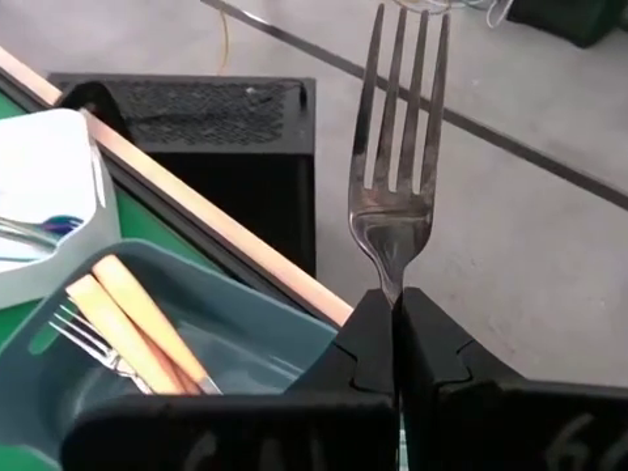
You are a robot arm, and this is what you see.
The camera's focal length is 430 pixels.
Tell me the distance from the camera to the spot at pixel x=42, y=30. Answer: ~209.5cm
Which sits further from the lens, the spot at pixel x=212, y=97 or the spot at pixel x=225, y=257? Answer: the spot at pixel x=212, y=97
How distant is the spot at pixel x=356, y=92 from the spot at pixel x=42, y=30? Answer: ~154.4cm
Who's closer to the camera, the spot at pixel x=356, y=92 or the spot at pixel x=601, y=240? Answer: the spot at pixel x=601, y=240
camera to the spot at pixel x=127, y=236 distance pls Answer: ~40.0cm
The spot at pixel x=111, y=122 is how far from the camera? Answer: ~51.3cm
